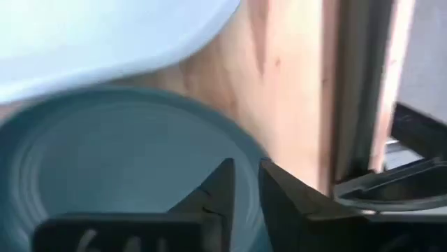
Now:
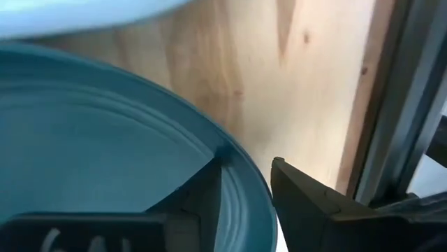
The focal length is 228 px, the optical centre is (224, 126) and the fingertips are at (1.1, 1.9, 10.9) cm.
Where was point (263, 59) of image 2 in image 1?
[249, 78]
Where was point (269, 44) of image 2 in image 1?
[252, 68]
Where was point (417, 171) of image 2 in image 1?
[372, 150]
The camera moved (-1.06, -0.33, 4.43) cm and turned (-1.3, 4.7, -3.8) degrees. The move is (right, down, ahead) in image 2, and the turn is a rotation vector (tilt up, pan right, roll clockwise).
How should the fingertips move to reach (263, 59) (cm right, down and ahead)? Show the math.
Match in image 1: (249, 78)
Lens distortion: small
With the camera's turn undone = (249, 78) rotated by (1.3, -4.7, 3.8) degrees = (234, 74)
Parallax in x = 234 − 263 = -29 px
Pixels from centre = 234 − 224 = 10 px
Depth = (focal length × move right − pixels from centre × move ahead) / parallax = (228 × (-1.06) − 10 × 4.43) / (-29) = (-241.68 − 44.3) / (-29) = -285.98 / (-29) = 9.9 cm
Right of the camera = (x − centre x) × depth / focal length = (263 − 224) × 9.9 / 228 = 1.7 cm
Down from the camera = (y − centre y) × depth / focal length = (59 − 126) × 9.9 / 228 = -2.9 cm
From the fingertips = (right, down, depth) − fingertips = (1.7, -2.9, 9.9) − (1.1, 1.9, 10.9) = (0.6, -4.8, -1.0) cm
Would the fingertips close on that exact spot? no
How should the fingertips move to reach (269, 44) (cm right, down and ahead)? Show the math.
Match in image 1: (252, 68)
Lens distortion: small
With the camera's turn undone = (252, 68) rotated by (1.3, -4.7, 3.8) degrees = (237, 64)
Parallax in x = 237 − 269 = -32 px
Pixels from centre = 237 − 224 = 13 px
Depth = (focal length × move right − pixels from centre × move ahead) / parallax = (228 × (-1.06) − 13 × 4.43) / (-32) = (-241.68 − 57.59) / (-32) = -299.27 / (-32) = 9.4 cm
Right of the camera = (x − centre x) × depth / focal length = (269 − 224) × 9.4 / 228 = 1.9 cm
Down from the camera = (y − centre y) × depth / focal length = (44 − 126) × 9.4 / 228 = -3.4 cm
From the fingertips = (right, down, depth) − fingertips = (1.9, -3.4, 9.4) − (1.1, 1.9, 10.9) = (0.8, -5.3, -1.5) cm
Would the fingertips close on that exact spot? no
